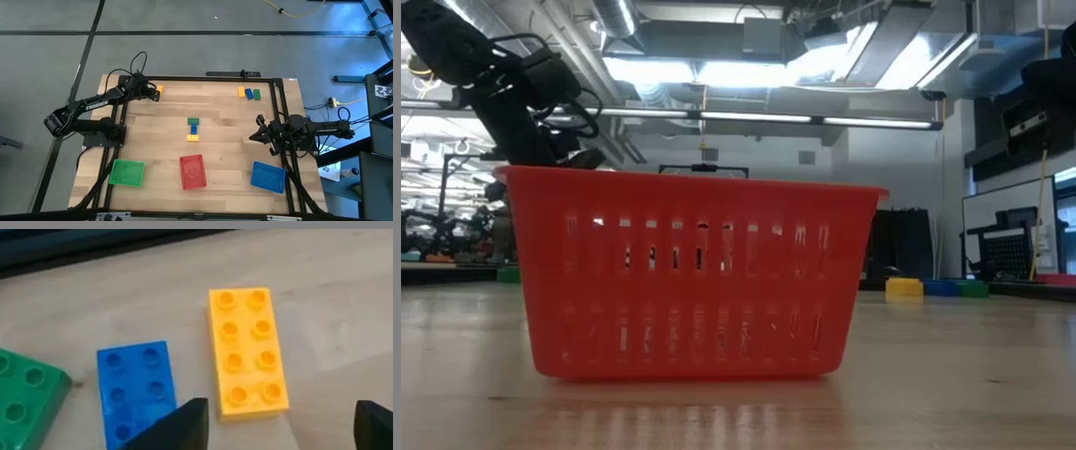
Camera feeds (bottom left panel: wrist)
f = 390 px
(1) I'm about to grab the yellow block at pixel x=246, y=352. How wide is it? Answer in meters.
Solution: 0.032 m
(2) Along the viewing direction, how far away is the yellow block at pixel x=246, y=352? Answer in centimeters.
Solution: Depth: 19.2 cm.
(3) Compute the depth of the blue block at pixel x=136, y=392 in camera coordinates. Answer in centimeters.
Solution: Approximately 17.3 cm.
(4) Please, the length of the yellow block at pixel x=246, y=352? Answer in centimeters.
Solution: 6.5 cm.
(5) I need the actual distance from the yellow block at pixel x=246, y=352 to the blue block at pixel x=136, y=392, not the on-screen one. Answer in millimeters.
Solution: Roughly 55 mm.
